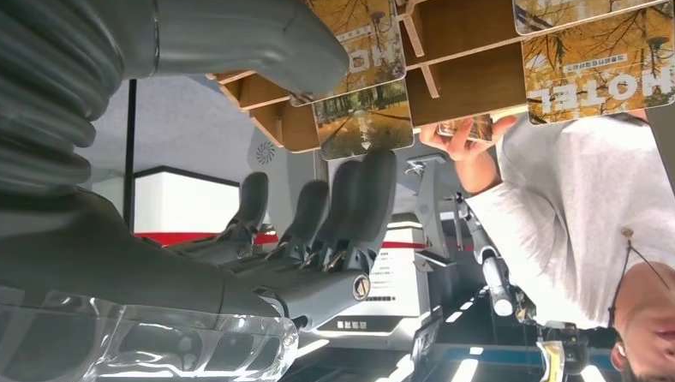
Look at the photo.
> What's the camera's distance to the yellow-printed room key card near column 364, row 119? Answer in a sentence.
The yellow-printed room key card near column 364, row 119 sits 19.9 centimetres from the camera.
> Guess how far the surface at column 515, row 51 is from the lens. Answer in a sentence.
The camera sees the surface at column 515, row 51 at a depth of 17.5 centimetres.
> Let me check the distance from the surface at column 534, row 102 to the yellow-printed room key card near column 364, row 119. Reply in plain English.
Straight-line distance, the surface at column 534, row 102 to the yellow-printed room key card near column 364, row 119: 8.2 centimetres.
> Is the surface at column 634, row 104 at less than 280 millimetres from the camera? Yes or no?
Yes
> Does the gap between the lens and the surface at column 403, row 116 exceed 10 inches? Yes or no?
No
